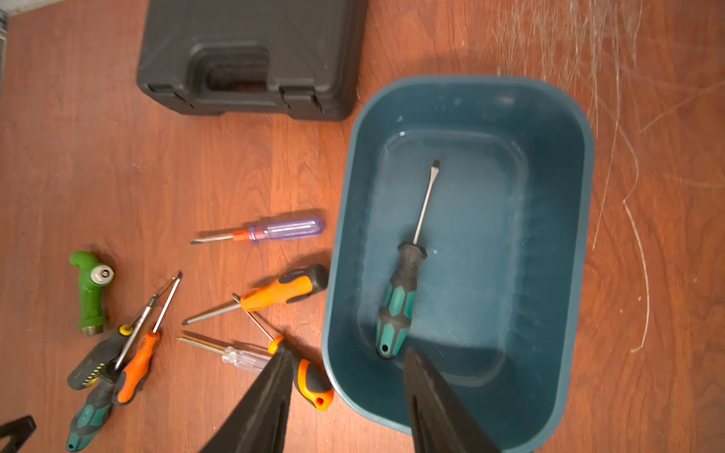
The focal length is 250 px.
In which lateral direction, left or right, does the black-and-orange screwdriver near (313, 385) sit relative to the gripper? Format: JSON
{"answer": "left"}
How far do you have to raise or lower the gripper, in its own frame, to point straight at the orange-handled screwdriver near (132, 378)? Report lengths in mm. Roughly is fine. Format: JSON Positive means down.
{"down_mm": 195}
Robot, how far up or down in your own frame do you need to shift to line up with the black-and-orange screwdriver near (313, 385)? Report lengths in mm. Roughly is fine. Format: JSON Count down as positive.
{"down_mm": 144}
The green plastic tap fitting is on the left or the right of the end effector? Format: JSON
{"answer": "left"}
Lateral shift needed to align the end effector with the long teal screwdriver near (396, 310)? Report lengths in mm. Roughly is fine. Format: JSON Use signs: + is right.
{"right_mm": 36}
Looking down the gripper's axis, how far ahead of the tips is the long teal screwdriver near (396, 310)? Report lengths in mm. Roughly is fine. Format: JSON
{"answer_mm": 105}
